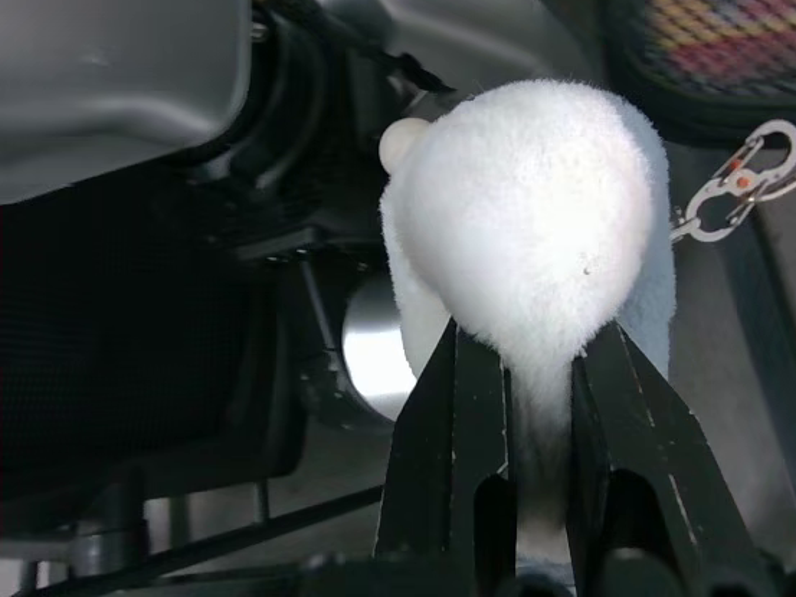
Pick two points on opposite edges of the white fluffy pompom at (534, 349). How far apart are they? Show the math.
True size ≈ 6.8 cm
Endpoints: (517, 82), (548, 560)
Size in pixels = sqrt((548 - 517)^2 + (560 - 82)^2) = 479 px
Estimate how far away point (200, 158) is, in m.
0.20
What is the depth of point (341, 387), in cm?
25.9
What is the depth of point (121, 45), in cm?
13.3
